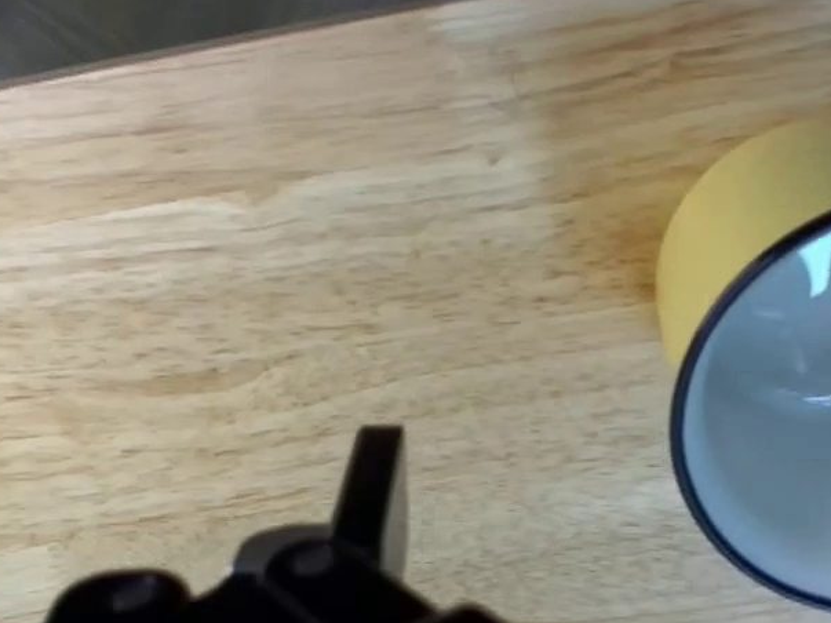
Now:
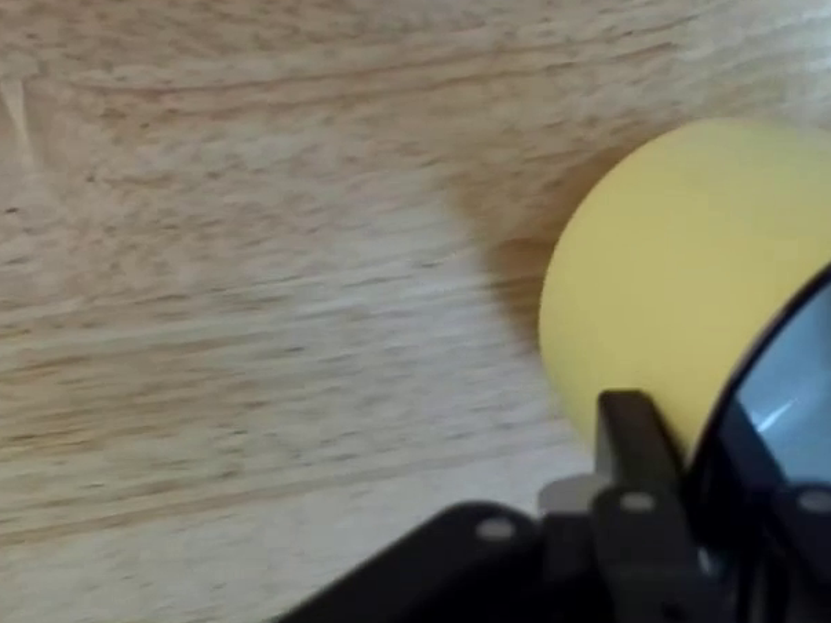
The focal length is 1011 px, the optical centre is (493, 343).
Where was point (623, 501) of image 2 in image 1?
on the gripper
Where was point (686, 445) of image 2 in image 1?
on the gripper
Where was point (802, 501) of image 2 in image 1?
on the gripper
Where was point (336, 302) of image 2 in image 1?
out of view
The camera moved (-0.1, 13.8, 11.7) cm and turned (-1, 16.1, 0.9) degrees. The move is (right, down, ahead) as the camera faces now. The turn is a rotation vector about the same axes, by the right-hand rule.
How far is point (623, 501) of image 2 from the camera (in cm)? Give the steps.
Match in image 1: it moves with the camera, so can't triangulate
Estimated depth ≈ 12.9 cm
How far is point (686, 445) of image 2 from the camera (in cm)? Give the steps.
Match in image 1: it moves with the camera, so can't triangulate
Estimated depth ≈ 15.4 cm
